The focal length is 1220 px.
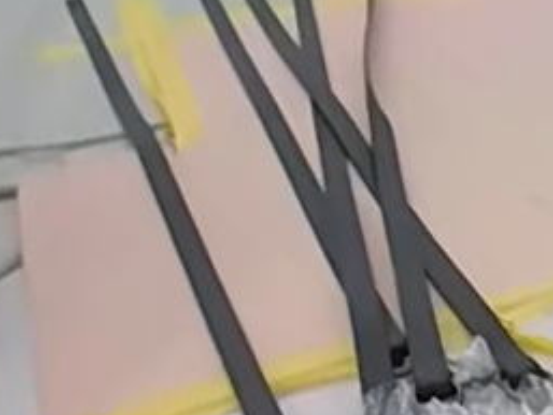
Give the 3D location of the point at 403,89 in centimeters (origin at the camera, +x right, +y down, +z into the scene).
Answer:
(8.3, -7.8, 79.6)

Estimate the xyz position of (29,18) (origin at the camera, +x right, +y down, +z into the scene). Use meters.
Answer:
(-0.195, -0.150, 0.995)

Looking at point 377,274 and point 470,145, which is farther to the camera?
point 470,145

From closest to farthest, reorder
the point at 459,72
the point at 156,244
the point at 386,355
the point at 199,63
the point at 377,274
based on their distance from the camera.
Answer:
1. the point at 386,355
2. the point at 377,274
3. the point at 156,244
4. the point at 459,72
5. the point at 199,63

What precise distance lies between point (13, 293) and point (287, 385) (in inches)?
7.21

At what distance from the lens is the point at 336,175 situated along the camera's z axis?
70.8 centimetres

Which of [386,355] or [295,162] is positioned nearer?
[386,355]

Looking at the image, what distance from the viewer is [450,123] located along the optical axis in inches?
29.60

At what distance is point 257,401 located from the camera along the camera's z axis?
1.784 feet

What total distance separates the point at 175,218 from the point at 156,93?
20.8 cm

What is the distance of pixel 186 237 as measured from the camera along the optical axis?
689 millimetres

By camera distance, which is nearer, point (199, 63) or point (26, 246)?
point (26, 246)

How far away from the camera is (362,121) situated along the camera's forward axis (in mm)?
764

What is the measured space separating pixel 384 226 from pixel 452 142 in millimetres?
107

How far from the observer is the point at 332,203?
68.6cm

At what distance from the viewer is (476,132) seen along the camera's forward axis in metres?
0.738

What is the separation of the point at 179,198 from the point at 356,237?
130 mm

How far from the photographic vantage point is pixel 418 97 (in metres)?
0.784

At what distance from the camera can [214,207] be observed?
0.706m

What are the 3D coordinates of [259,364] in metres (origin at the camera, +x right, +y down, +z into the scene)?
(-0.008, 0.073, 0.566)

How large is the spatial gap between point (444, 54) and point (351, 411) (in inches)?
15.07

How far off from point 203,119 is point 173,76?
0.107 metres

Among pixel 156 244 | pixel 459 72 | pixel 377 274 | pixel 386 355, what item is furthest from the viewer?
pixel 459 72
